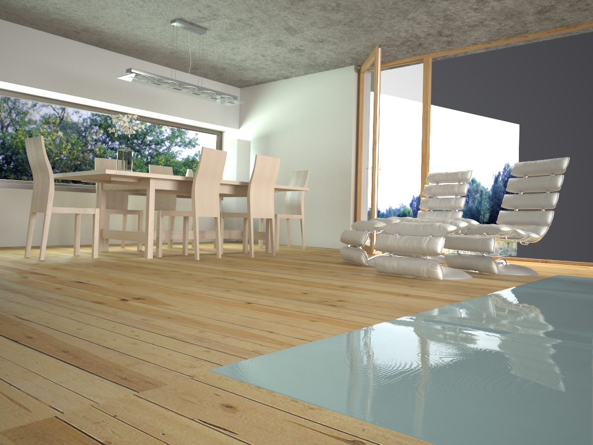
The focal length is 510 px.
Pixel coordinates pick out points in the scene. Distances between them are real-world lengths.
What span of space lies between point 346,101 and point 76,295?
16.6 feet

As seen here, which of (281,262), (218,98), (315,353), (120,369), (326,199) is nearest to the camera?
(120,369)

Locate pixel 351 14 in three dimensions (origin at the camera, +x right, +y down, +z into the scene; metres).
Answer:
(0.55, -1.93, 5.14)

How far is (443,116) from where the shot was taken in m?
6.16

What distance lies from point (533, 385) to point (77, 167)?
642cm

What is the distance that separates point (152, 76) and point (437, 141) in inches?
132

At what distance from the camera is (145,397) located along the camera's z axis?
114 cm

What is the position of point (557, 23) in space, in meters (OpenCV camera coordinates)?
(2.65, -1.87, 5.22)

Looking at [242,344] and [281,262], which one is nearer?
[242,344]

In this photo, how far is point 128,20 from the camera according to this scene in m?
5.46

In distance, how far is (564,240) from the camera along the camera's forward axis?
5.27m

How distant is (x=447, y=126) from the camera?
20.1ft

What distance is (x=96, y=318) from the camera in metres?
1.96

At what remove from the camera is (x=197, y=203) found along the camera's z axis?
4.64 m

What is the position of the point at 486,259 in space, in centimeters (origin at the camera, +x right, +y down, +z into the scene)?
(146, 41, 396)

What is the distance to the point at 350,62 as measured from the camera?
673 centimetres

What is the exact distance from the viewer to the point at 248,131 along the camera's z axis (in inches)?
318

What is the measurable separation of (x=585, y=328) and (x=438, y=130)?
4.44m

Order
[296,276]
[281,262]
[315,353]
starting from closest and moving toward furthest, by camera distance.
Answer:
[315,353] < [296,276] < [281,262]

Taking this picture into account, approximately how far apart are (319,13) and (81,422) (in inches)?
189

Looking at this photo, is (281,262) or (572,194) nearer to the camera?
(281,262)

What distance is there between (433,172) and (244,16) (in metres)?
2.68

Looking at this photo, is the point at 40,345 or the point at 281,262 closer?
the point at 40,345
